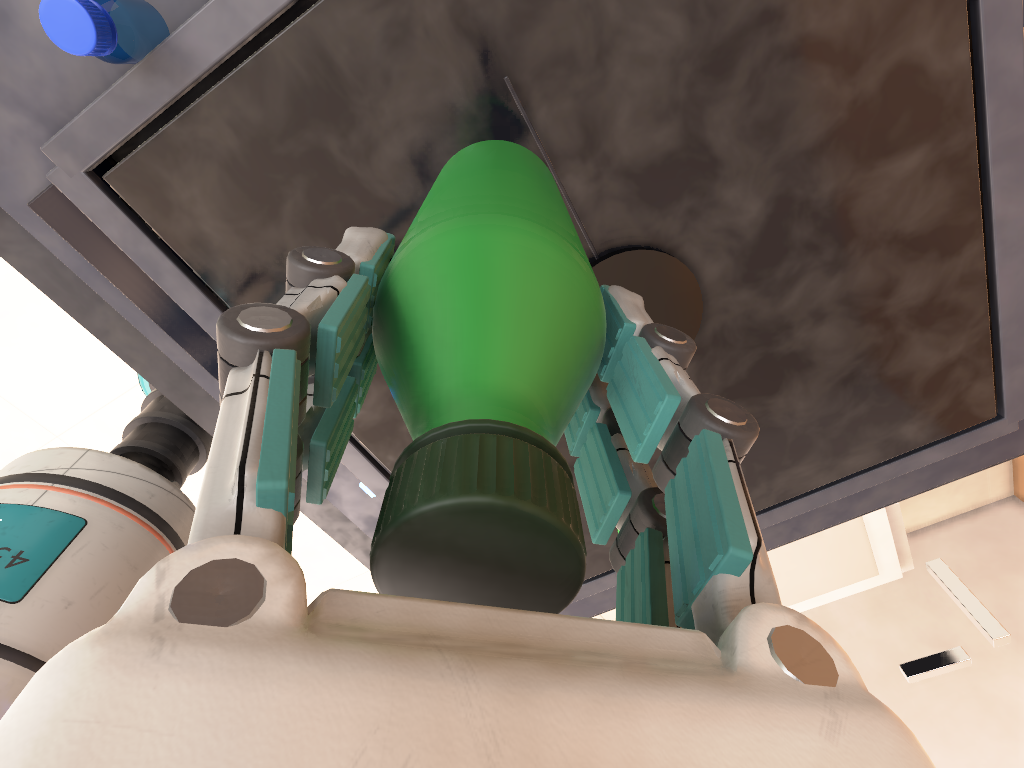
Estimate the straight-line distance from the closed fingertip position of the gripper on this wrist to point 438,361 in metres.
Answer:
0.049

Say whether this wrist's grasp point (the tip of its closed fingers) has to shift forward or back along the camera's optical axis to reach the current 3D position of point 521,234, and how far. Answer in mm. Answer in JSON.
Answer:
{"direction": "back", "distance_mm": 29}

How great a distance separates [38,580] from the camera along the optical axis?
56.5 cm

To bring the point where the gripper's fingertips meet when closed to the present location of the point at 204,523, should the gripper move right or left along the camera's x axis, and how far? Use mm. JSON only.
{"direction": "left", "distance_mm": 28}

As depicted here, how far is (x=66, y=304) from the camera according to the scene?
43.0 cm

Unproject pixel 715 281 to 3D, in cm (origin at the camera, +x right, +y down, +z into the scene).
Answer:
(16.4, -8.3, 41.2)

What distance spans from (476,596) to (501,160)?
16.3 centimetres

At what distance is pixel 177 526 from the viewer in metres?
0.737

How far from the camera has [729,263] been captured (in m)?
0.404

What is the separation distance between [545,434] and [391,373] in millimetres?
42

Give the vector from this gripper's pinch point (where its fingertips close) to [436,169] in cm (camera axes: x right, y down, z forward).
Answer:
(-4.5, -14.2, 20.9)

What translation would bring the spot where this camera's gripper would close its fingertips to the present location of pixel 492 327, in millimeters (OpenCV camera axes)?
(4, -4, -47)

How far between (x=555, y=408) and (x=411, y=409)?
2.9 centimetres

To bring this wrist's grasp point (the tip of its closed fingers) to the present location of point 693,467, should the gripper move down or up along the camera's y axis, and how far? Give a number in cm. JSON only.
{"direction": "down", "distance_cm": 2.3}

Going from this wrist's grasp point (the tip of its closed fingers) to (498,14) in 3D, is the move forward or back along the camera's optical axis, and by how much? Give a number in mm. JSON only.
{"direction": "forward", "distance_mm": 164}

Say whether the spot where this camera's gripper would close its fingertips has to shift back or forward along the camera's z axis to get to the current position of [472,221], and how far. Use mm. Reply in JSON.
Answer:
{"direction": "back", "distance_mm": 27}

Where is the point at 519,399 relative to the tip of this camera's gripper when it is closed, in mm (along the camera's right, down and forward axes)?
(9, 10, -55)

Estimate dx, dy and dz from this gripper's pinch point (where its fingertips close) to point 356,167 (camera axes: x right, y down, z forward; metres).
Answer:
(-0.100, -0.143, 0.206)

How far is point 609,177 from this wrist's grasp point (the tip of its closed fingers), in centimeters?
27.0

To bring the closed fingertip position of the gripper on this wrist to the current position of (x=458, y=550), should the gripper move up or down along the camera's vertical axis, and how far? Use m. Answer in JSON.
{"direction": "down", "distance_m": 0.031}
